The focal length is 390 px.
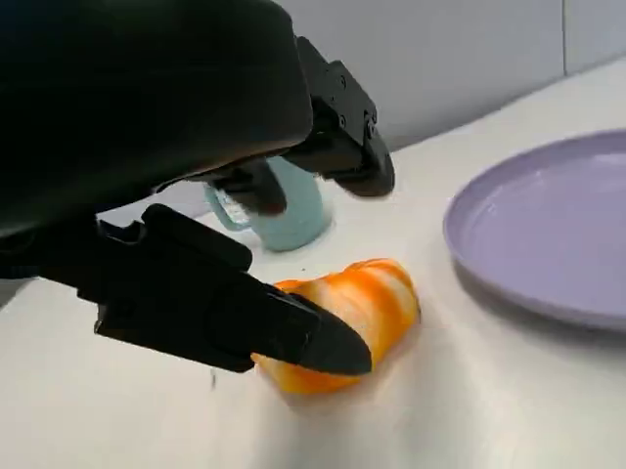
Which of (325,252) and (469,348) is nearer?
(469,348)

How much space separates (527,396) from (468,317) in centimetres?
5.5

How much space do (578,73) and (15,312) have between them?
798mm

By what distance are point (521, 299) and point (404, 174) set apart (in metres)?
0.25

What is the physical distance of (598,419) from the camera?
14.7 cm

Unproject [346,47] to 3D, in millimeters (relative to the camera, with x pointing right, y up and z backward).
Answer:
(35, 233, -472)

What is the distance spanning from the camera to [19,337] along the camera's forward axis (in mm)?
431

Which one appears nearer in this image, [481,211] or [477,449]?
[477,449]

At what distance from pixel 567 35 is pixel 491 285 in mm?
450

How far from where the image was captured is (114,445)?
0.23 meters

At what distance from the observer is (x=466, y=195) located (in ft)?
0.90

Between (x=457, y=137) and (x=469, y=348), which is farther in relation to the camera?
(x=457, y=137)

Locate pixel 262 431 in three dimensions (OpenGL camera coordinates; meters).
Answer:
(-0.029, -0.103, -0.201)

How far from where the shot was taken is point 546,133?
37.5cm

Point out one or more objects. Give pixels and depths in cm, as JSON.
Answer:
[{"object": "empty lilac plate", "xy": [548, 245], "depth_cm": 23.0}, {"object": "teal mug", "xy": [294, 220], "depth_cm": 34.3}]

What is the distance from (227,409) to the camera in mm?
223

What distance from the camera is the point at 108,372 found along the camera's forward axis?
0.30m

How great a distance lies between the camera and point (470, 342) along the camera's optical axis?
0.649ft
